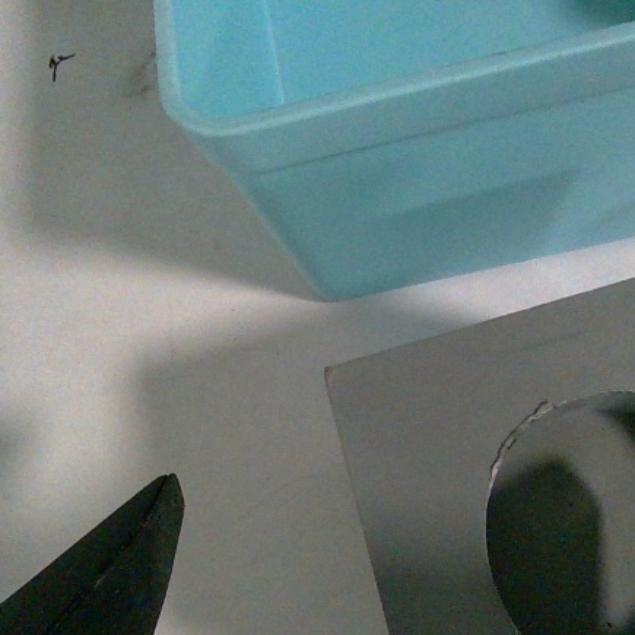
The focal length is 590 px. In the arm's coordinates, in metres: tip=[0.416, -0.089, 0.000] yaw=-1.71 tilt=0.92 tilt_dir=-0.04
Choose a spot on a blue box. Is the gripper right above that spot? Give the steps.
Blue box: at (413, 142)
Going straight down, the gripper lands at: (404, 481)
Gap right in the image ≈ 0.004 m
Gap up in the image ≈ 0.066 m
Image right, in the arm's axes = (cos(yaw), sin(yaw)) = (cos(-1.71), sin(-1.71)) = (-0.139, -0.990)
Image up, in the arm's axes = (-sin(yaw), cos(yaw)) = (0.990, -0.139)
Move = gap right × image right + gap up × image up = 0.004 × (-0.139, -0.990) + 0.066 × (0.990, -0.139) = (0.065, -0.013) m
New position = tip + move = (0.416, -0.089) + (0.065, -0.013) = (0.481, -0.102) m
Distance to move = √(0.065² + (-0.013)²) = 0.066 m
Lined up (within 0.02 m)? 0.066 ≥ 0.02, so no
